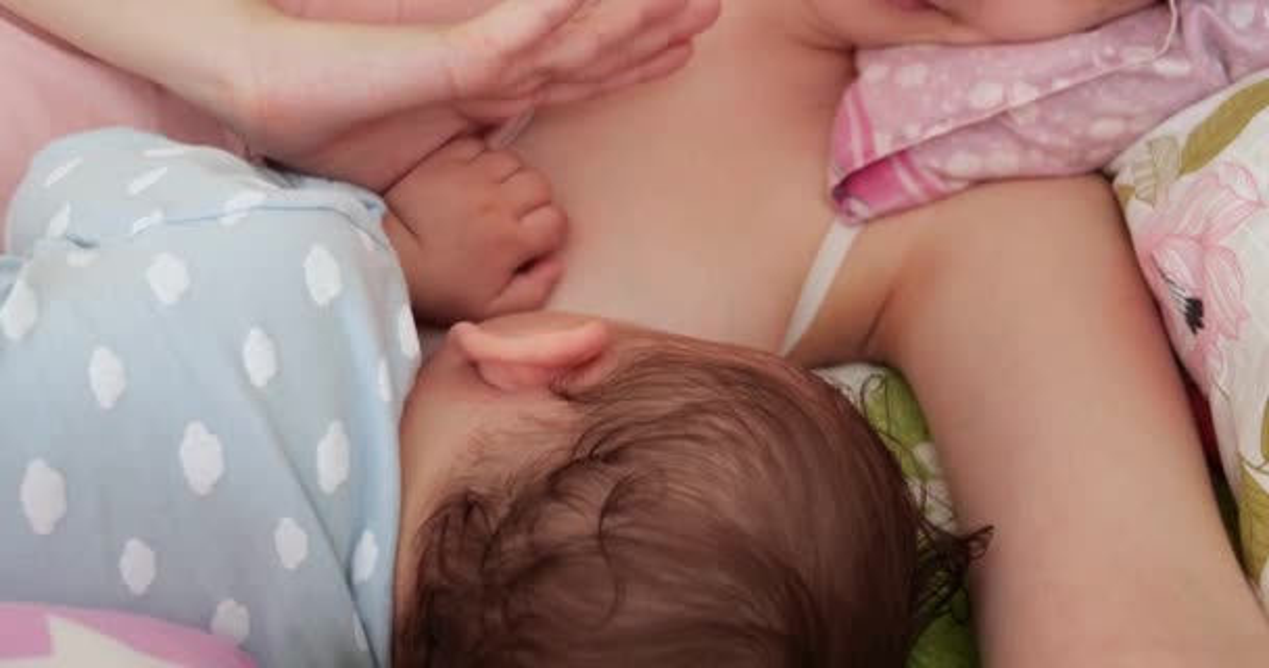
Input: In this image, is the white bra strap @ column 819, row 280 over 40 cm away from the camera? Reply YES or NO.
Output: YES
Input: Depth to the point at column 65, row 188, please.
Output: 68.1 cm
Input: Need depth of the point at column 1207, row 316 from the camera.
Output: 67.0 cm
Input: From this vantage point, how far off is the point at column 470, row 65?
Output: 71.0 cm
